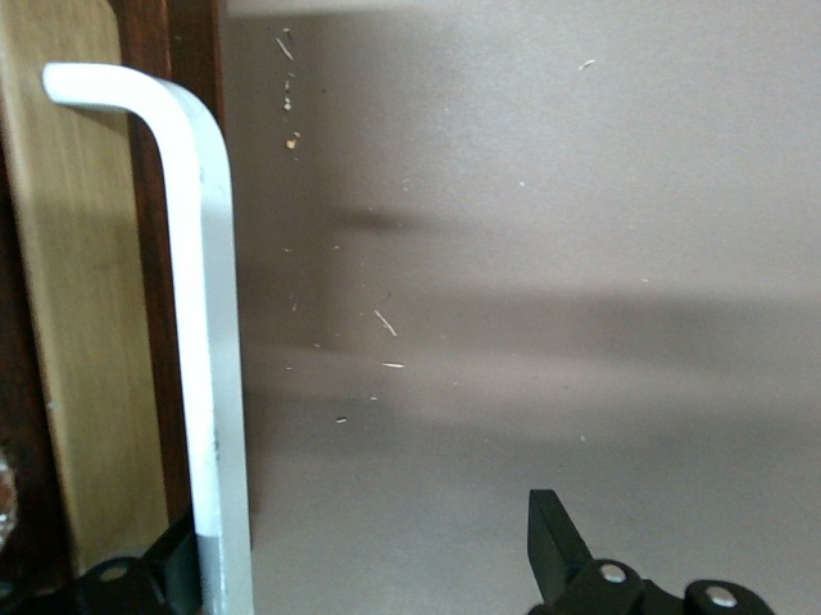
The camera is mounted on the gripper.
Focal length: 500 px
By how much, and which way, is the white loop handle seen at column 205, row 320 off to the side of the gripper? 3.7 centimeters to the left
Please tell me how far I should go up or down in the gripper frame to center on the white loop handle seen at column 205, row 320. 6.5 centimeters up
